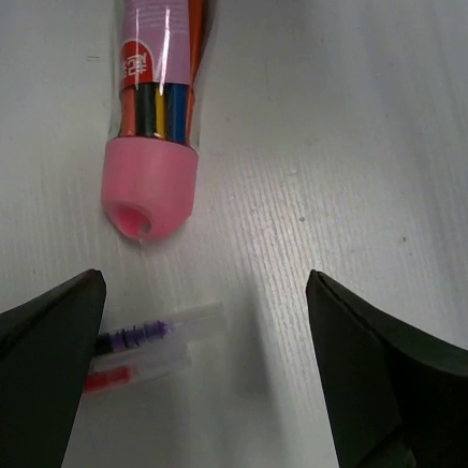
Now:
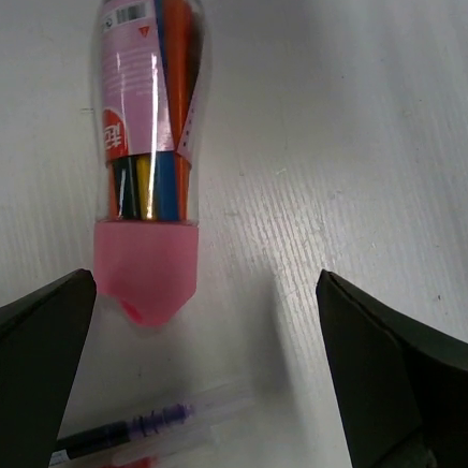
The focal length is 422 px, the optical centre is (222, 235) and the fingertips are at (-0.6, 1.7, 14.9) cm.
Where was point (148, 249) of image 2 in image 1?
[157, 163]
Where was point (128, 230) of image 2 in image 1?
[141, 145]
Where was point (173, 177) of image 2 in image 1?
[184, 106]
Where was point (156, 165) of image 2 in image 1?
[171, 94]
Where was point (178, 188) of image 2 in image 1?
[186, 116]
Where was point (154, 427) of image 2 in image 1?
[135, 340]
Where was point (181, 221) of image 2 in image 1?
[186, 144]
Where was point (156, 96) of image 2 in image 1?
[180, 36]
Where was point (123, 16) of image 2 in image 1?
out of view
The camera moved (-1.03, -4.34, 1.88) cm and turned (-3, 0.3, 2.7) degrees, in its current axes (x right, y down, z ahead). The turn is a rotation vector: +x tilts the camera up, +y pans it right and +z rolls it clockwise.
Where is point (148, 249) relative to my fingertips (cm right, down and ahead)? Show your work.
In image 1: (157, 163)
Lens distortion: small
Without the rotation = (157, 163) rotated by (3, -0.3, -2.7) degrees = (150, 143)
Shift in y = 143 - 249 = -106 px
Pixels from centre = 143 - 235 = -92 px
Depth = (focal length * move down - pixels from centre * move ahead) / shift = (422 * (-4.34) - (-92) * 1.88) / (-106) = (-1831.48 - (-172.96)) / (-106) = -1658.52 / (-106) = 15.6 cm
Right of the camera = (x - centre x) * depth / focal length = (148 - 222) * 15.6 / 422 = -2.7 cm
Down from the camera = (y - centre y) * depth / focal length = (249 - 235) * 15.6 / 422 = 0.5 cm
From the fingertips = (right, down, depth) - fingertips = (-2.7, 0.5, 15.6) - (-0.6, 1.7, 14.9) = (-2.1, -1.2, 0.7) cm
Between the fingers? maybe
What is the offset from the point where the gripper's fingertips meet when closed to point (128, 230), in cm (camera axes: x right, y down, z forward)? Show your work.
In image 1: (141, 145)
Lens distortion: small
Without the rotation = (141, 145) rotated by (3, -0.3, -2.7) degrees = (133, 126)
Shift in y = 126 - 230 = -104 px
Pixels from centre = 126 - 235 = -109 px
Depth = (focal length * move down - pixels from centre * move ahead) / shift = (422 * (-4.34) - (-109) * 1.88) / (-104) = (-1831.48 - (-204.92)) / (-104) = -1626.56 / (-104) = 15.6 cm
Right of the camera = (x - centre x) * depth / focal length = (128 - 222) * 15.6 / 422 = -3.5 cm
Down from the camera = (y - centre y) * depth / focal length = (230 - 235) * 15.6 / 422 = -0.2 cm
From the fingertips = (right, down, depth) - fingertips = (-3.5, -0.2, 15.6) - (-0.6, 1.7, 14.9) = (-2.9, -1.9, 0.7) cm
Between the fingers? no
